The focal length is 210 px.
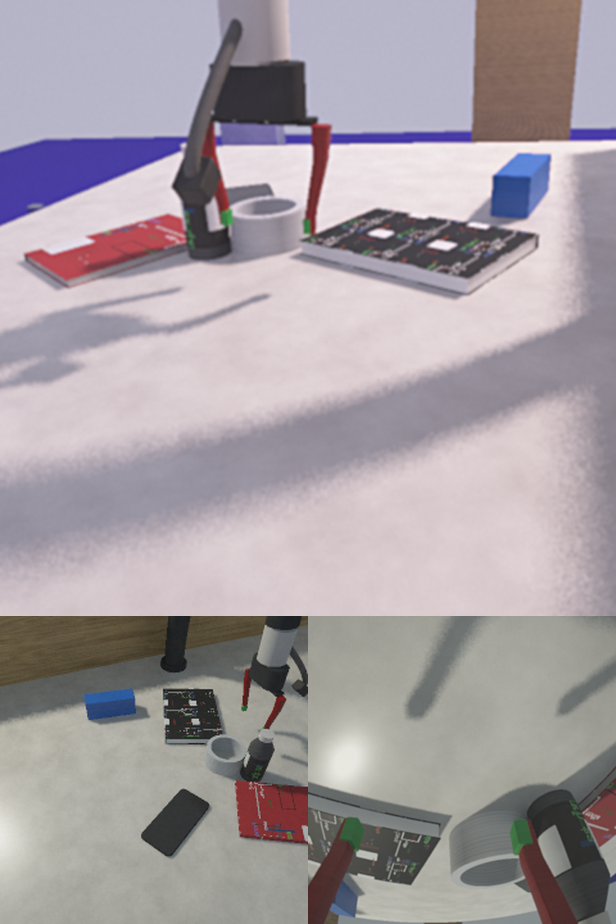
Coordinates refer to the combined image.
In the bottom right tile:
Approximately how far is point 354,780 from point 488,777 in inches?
4.45

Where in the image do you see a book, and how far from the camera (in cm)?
[320,820], 16.8 cm

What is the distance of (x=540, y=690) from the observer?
126 millimetres

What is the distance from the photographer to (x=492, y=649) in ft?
0.354

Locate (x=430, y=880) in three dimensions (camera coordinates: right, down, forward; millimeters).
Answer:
(-51, 183, 315)

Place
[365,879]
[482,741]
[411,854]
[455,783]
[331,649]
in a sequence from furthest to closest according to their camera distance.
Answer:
[365,879] > [411,854] > [455,783] > [482,741] > [331,649]

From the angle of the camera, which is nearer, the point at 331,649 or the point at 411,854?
the point at 331,649

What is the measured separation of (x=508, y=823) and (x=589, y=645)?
0.536 feet

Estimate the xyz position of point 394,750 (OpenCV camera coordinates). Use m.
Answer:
(-0.048, -0.014, 0.148)

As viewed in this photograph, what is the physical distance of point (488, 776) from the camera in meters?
0.172

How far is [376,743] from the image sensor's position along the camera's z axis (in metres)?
0.142

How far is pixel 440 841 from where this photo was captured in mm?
233

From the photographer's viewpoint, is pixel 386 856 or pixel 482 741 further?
pixel 386 856

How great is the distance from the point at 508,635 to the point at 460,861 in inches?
7.09

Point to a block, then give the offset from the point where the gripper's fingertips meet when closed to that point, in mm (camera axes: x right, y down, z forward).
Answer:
(345,901), offset (-210, 228, 199)

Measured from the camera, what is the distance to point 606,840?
10.66 inches

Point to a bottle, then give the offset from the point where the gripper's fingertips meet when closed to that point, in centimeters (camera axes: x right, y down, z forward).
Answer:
(572, 854), offset (10.2, 3.4, 2.8)

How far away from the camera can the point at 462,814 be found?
0.202 m

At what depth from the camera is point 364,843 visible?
196 mm
